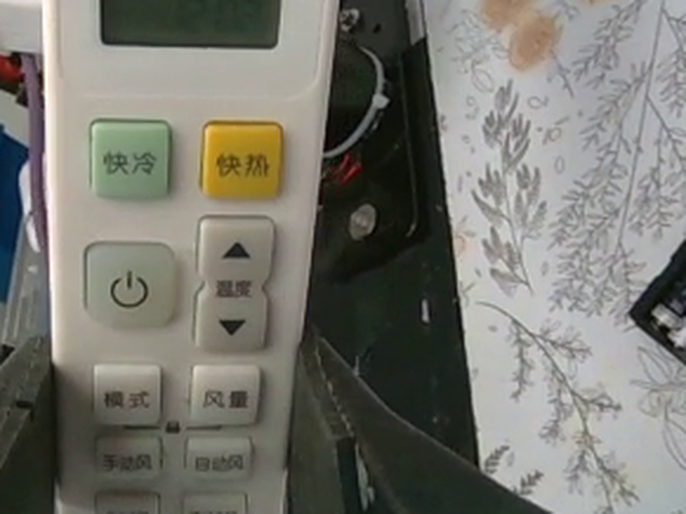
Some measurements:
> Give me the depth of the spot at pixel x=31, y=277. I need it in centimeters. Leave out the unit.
89.3
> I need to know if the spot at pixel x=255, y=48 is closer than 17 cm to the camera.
Yes
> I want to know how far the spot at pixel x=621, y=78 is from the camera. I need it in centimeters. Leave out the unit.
40.6
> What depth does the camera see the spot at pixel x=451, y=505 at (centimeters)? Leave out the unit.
8.3
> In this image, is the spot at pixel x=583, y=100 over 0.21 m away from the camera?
Yes
